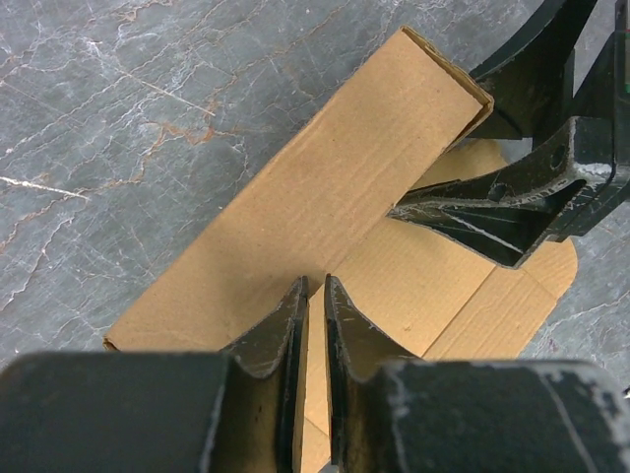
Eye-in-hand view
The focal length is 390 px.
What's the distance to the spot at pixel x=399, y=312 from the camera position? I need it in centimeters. 25
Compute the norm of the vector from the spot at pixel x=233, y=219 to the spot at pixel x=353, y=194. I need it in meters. 0.05
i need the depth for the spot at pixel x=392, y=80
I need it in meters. 0.16
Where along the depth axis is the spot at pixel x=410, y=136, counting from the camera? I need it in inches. 6
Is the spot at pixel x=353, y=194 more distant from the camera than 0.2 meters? No
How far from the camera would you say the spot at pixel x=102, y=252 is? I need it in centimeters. 23
